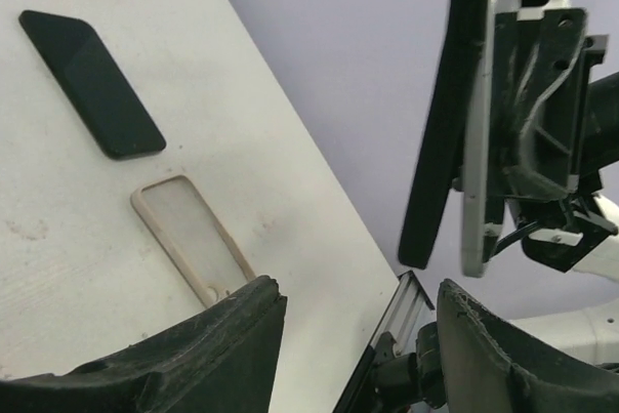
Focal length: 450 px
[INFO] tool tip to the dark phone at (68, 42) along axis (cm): 30.6
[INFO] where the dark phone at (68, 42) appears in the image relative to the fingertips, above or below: above
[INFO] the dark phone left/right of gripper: left
